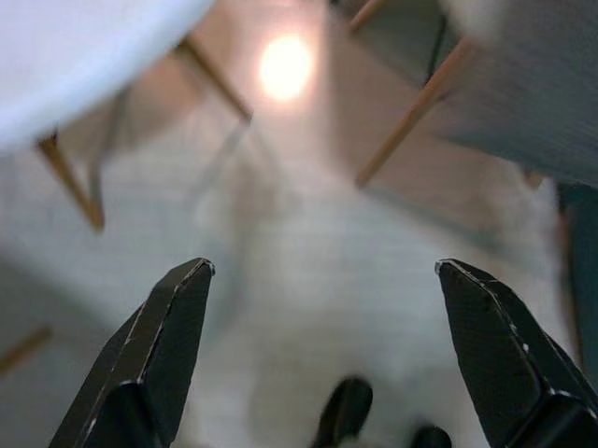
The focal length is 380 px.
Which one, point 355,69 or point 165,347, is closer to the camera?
point 165,347

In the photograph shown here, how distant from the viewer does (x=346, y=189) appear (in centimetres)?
80.2

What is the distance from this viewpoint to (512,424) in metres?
0.074

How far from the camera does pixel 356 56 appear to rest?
90.7 centimetres

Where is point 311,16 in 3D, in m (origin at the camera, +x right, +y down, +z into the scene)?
(0.023, -0.518, 0.948)

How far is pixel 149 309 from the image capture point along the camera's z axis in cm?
7.9

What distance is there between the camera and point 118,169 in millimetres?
802

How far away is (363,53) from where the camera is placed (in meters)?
0.910

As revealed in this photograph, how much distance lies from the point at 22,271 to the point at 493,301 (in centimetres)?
95.3

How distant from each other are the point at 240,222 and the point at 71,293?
1.253ft

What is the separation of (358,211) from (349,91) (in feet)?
0.954

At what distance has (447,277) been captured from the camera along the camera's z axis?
0.109m

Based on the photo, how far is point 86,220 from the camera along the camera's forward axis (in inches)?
30.81

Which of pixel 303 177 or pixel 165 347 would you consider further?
pixel 303 177

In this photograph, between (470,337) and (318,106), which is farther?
(318,106)

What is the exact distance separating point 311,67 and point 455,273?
86.9cm

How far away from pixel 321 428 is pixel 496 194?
0.603 metres

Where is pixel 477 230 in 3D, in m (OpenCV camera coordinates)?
(0.375, 0.015, 0.812)

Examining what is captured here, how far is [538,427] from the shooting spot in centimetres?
7.8

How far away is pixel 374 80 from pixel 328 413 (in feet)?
2.336

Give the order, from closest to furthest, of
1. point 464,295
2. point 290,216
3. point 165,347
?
point 165,347 < point 464,295 < point 290,216

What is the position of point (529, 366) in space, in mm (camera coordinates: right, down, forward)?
(42, 26, 69)

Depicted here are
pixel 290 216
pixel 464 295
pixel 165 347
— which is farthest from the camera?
pixel 290 216
